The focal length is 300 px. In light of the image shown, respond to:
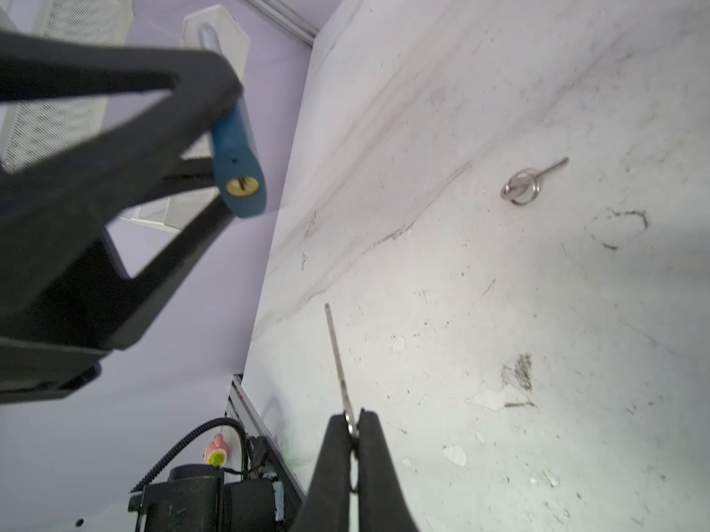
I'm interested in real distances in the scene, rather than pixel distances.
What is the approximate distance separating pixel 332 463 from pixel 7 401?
0.300 feet

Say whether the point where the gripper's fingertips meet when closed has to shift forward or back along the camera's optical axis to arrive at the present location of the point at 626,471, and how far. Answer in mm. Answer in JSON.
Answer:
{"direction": "forward", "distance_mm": 37}

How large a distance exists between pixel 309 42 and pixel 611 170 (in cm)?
71.5

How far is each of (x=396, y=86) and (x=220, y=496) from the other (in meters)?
0.448

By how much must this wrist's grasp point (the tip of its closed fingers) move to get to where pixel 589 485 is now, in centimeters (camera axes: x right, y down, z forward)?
(11.0, 4.7, 4.6)

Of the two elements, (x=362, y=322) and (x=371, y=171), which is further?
(x=371, y=171)

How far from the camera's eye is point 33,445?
1.532 ft

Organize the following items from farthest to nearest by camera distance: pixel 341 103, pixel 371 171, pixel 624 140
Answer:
pixel 341 103
pixel 371 171
pixel 624 140

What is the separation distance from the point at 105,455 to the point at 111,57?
680 mm

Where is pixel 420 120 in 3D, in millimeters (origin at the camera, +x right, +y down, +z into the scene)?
(65, -135, 293)

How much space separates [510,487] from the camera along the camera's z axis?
16.9cm

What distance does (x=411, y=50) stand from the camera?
0.329m

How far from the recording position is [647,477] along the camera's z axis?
12.7cm

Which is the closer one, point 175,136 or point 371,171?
point 175,136

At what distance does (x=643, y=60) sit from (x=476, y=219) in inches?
4.41

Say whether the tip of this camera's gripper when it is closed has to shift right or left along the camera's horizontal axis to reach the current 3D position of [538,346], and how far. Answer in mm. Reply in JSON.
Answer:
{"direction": "right", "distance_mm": 105}

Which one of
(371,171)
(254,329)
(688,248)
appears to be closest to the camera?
(688,248)

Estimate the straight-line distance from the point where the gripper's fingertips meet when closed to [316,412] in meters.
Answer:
0.273

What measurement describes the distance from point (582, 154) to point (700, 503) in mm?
153

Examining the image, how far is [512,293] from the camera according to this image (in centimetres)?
18.7

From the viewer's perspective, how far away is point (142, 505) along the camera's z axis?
0.272 metres

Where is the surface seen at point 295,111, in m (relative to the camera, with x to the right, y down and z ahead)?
(-0.136, -0.330, 0.672)

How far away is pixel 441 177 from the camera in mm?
256

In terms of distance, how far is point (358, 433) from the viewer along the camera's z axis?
0.086 m

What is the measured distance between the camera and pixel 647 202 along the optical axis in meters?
0.143

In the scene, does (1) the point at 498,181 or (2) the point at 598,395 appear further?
(1) the point at 498,181

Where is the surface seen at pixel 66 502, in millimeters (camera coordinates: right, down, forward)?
(-474, 365, 495)
